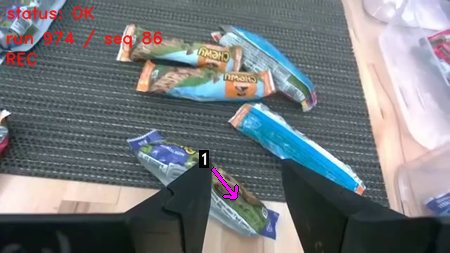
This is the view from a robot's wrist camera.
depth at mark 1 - 6.8 in.
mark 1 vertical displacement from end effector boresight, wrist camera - Down by 2.1 in.
